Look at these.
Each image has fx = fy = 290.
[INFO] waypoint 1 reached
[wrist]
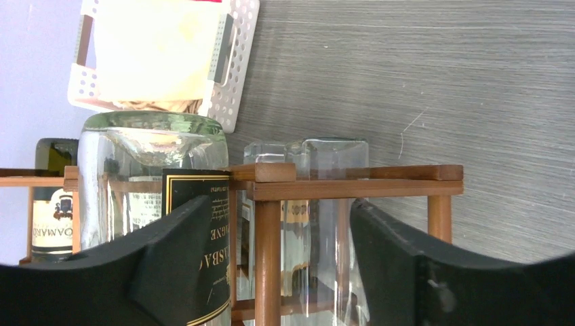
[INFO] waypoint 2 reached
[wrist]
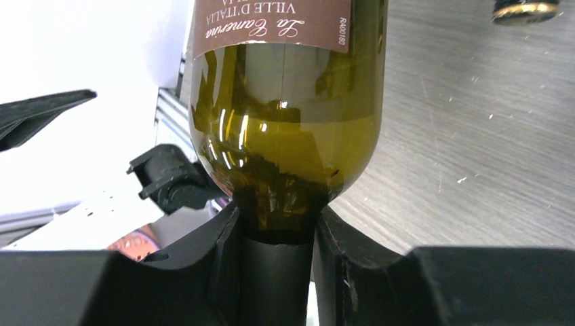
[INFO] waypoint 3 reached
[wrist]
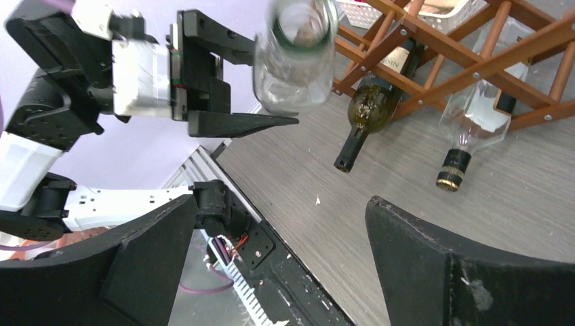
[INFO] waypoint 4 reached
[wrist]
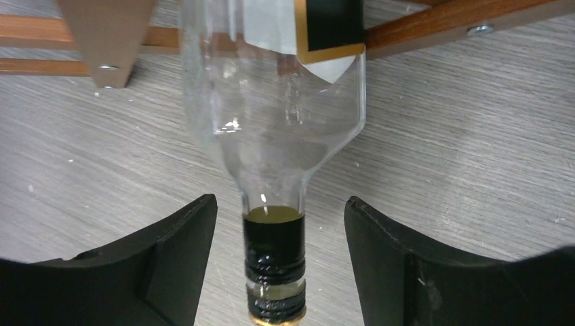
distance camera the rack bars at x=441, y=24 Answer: 3.8 in
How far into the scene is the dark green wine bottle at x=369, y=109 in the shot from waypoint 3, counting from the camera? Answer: 18.7 in
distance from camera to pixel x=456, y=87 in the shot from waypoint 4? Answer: 6.7 in
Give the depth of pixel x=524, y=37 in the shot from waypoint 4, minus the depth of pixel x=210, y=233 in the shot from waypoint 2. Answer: 2.5 in
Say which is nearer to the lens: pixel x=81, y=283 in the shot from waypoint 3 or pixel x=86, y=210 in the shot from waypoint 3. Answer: Pixel x=81, y=283 in the shot from waypoint 3
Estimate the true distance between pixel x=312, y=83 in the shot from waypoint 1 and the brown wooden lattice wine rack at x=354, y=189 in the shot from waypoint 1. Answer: 10.3 in
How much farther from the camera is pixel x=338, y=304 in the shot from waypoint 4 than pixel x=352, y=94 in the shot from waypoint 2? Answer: 5.1 in
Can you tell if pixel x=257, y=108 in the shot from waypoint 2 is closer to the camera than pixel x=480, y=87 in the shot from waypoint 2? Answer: Yes
